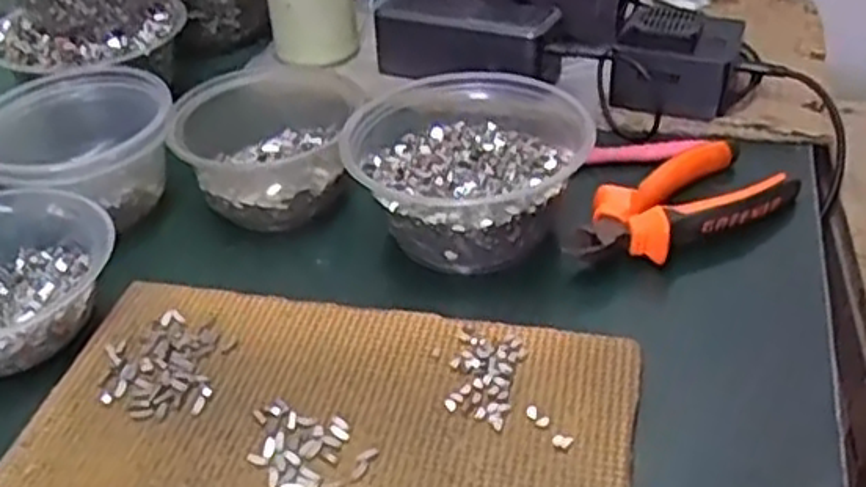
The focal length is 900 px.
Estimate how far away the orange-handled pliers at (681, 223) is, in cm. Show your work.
Edge pixels: (579, 259), (786, 172)
Physical size across the view ≈ 12.7 cm
Size in pixels = √((786 − 579)² + (259 − 172)²) = 225 px
Distance = focal length × physical size / size in pixels = 900 × 12.7 / 225 = 50.8 cm
